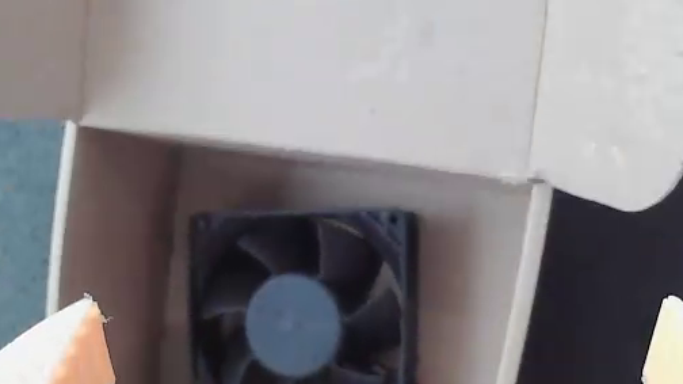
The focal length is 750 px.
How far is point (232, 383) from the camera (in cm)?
31.4
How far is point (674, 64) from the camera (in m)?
0.145
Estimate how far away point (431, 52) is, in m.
0.222
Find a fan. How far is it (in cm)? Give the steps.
Location: (298, 327)
Endpoints: (194, 326), (414, 326)
Span in the image = 414 - 194 = 220 px
Physical span ≈ 9.5 cm
Depth = focal length * physical span / span in the image = 750 * 9.5 / 220 = 32.4 cm
